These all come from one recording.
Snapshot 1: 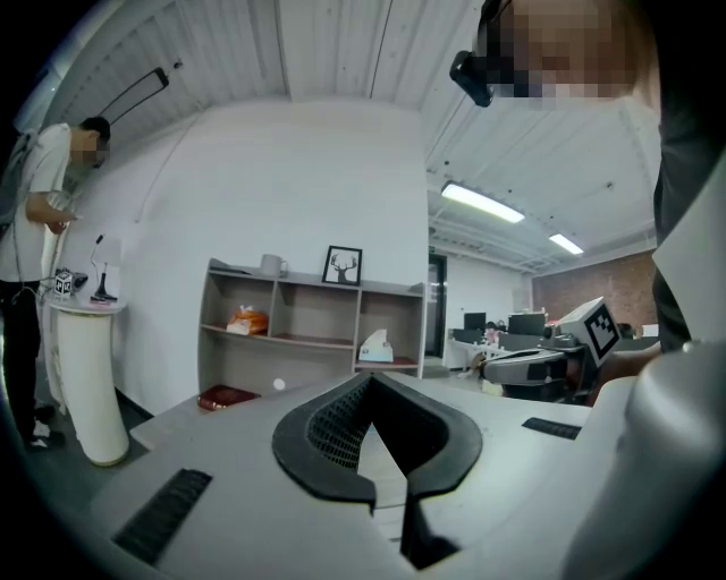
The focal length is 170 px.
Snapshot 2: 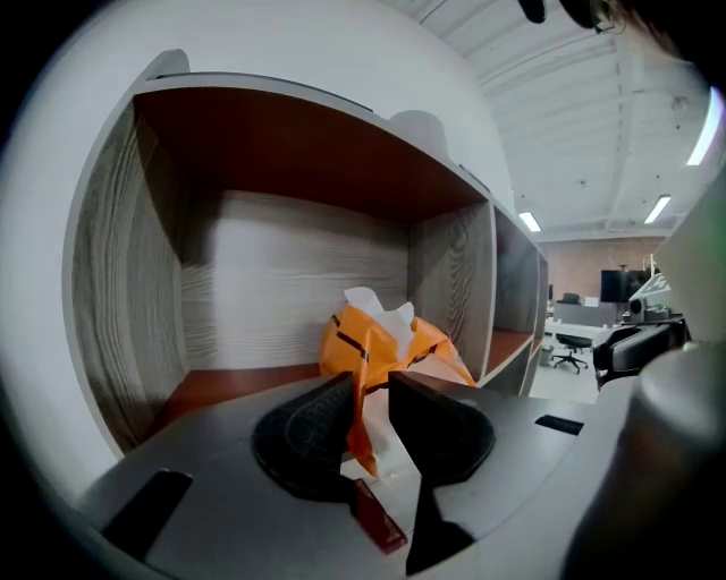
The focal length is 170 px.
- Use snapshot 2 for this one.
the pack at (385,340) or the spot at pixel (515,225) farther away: the spot at pixel (515,225)
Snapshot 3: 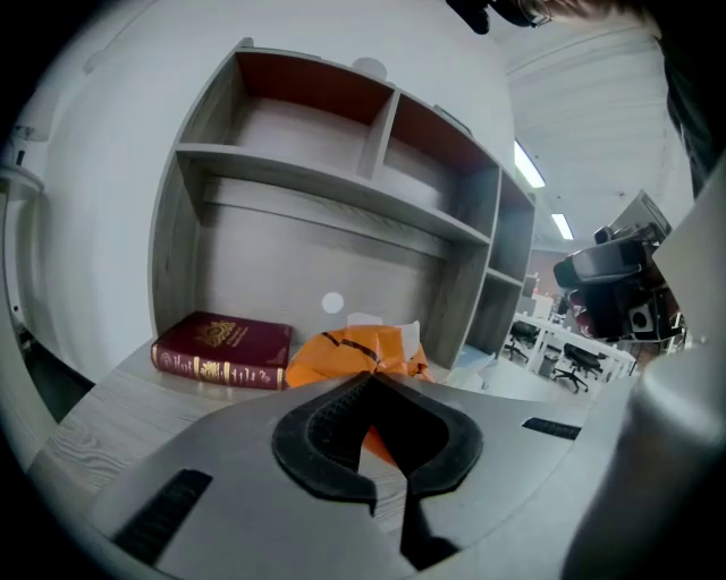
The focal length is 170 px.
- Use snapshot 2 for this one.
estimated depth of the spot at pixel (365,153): 10.9 centimeters
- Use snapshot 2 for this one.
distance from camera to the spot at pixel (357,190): 16.9 centimeters
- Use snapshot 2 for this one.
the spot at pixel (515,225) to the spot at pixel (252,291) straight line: 36.9 centimeters
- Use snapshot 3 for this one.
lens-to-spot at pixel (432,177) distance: 40.2 centimeters
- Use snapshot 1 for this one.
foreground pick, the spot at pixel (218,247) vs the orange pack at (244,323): the orange pack at (244,323)
